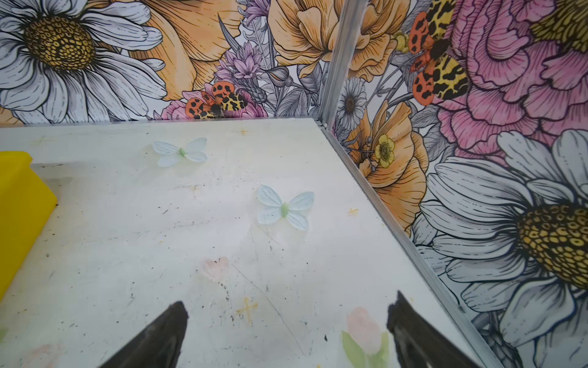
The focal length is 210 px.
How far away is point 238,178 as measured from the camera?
0.386m

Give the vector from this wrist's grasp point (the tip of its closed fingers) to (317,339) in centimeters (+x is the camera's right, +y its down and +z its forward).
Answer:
(3.5, 10.5, 14.0)

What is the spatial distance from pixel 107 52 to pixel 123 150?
179 millimetres

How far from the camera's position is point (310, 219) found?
0.346 meters

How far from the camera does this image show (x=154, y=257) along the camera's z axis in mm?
270

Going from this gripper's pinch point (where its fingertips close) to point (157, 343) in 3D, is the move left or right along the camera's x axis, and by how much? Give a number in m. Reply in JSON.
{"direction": "left", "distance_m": 0.045}

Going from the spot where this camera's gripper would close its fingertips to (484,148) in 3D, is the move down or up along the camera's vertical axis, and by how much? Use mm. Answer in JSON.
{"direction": "up", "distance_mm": 107}

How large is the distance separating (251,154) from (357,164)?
0.908ft

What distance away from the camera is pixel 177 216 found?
1.031ft

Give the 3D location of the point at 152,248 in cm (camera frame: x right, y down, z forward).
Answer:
(-18.3, 7.0, 27.7)

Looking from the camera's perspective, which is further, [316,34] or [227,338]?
[316,34]

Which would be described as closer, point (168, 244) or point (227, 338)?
point (227, 338)

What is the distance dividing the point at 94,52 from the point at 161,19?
0.141 m

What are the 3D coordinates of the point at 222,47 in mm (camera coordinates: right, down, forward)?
(-142, -296, 444)

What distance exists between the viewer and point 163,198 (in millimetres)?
334

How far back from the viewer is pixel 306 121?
1.839ft

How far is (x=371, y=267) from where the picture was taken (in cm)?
30.2

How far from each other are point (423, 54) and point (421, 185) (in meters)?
0.202

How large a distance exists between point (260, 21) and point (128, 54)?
0.897 feet

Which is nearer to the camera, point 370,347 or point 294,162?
point 370,347

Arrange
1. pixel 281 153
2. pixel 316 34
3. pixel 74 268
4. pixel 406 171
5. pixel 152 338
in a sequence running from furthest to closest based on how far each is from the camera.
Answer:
1. pixel 316 34
2. pixel 281 153
3. pixel 406 171
4. pixel 74 268
5. pixel 152 338

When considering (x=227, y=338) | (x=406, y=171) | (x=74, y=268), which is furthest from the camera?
(x=406, y=171)

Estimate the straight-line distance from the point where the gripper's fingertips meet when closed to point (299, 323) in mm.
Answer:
175

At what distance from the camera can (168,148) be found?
16.41 inches

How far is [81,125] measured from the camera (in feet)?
1.504

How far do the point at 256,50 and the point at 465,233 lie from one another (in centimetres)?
52.0

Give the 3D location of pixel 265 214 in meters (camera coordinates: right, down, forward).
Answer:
(-0.038, 0.033, 0.340)
